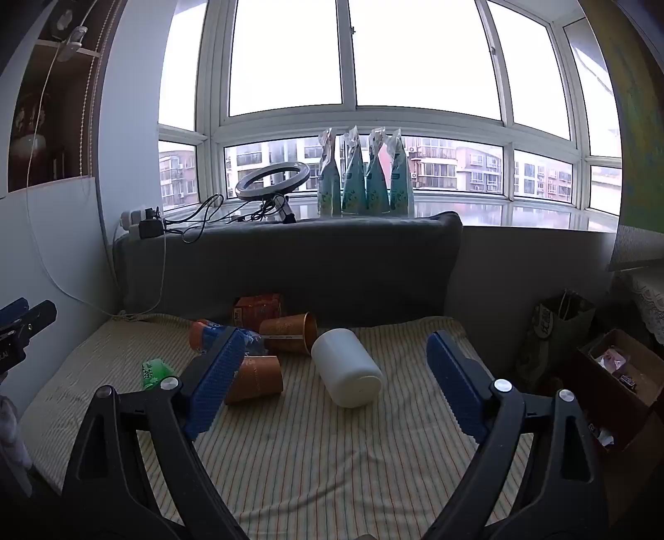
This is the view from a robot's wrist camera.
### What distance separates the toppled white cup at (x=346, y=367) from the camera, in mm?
About 279 mm.

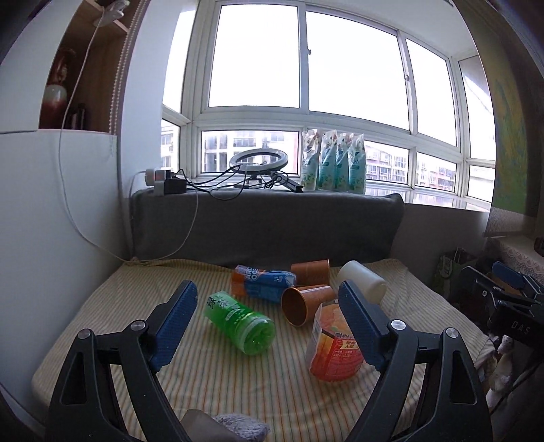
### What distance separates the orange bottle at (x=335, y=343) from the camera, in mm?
About 198 mm.

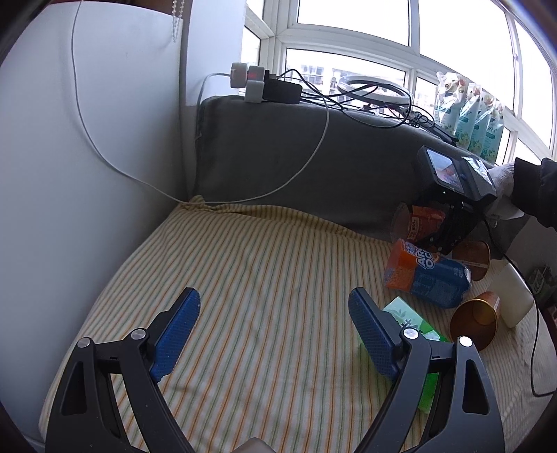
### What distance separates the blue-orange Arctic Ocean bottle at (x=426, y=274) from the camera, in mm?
About 198 mm.

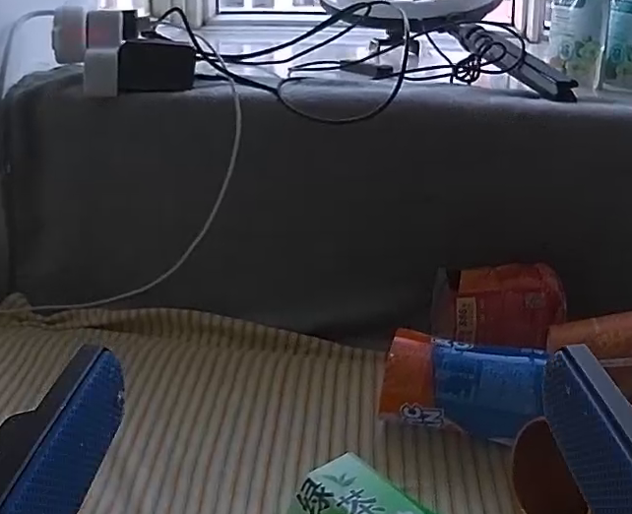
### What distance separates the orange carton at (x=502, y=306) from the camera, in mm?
About 438 mm.

